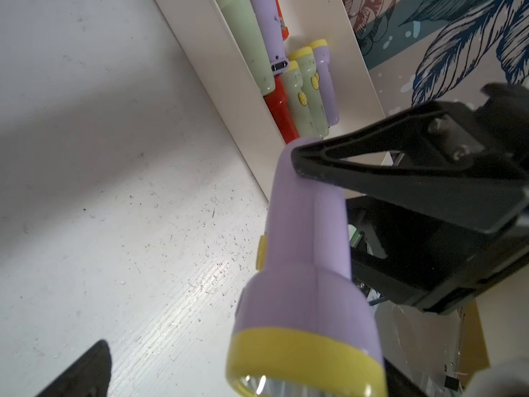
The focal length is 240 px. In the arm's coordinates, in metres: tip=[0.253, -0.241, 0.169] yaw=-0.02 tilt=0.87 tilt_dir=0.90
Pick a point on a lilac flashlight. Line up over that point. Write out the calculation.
Lilac flashlight: at (304, 239)
Where the gripper would land: (128, 298)
Gap right in the picture ≈ 0.016 m
Gap up in the picture ≈ 0.039 m
Picture right, in the arm's axes = (cos(yaw), sin(yaw)) = (cos(-0.02), sin(-0.02)) = (1.000, -0.020)
Picture up, in the arm's axes = (-sin(yaw), cos(yaw)) = (0.020, 1.000)
Move = gap right · picture right + gap up · picture up = 0.016 · (1.000, -0.020) + 0.039 · (0.020, 1.000) = (0.017, 0.039) m
Goal = tip + move = (0.253, -0.241) + (0.017, 0.039) = (0.270, -0.202) m
Distance to move = √(0.017² + 0.039²) = 0.043 m
Lined up to begin with (within 0.02 m)? 0.043 ≥ 0.02, so no
